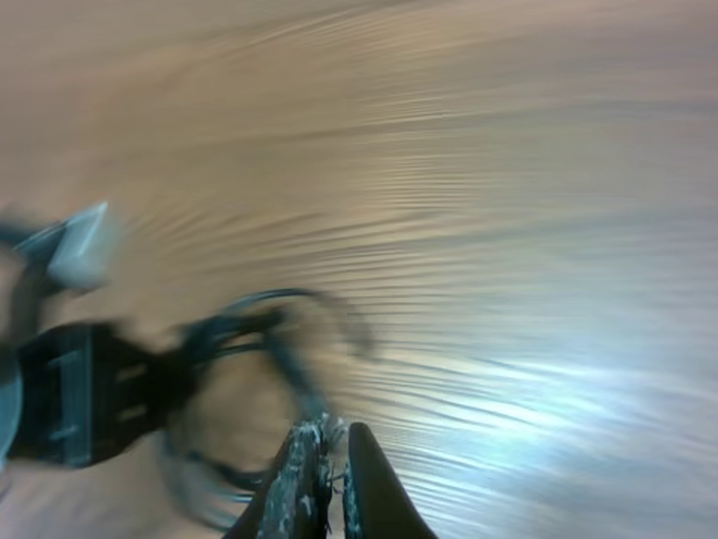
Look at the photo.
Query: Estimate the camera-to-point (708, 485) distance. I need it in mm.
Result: ~287 mm.
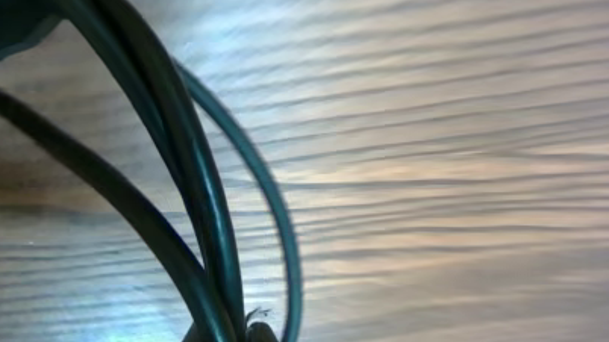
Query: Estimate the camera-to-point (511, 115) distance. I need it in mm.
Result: ~228 mm.
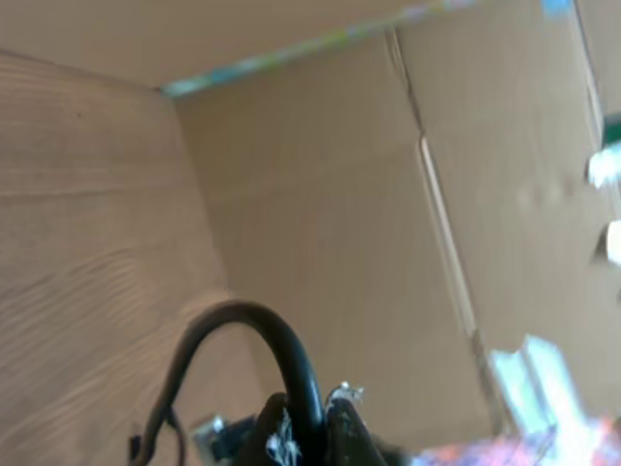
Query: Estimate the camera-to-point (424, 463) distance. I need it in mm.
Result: ~1073 mm.
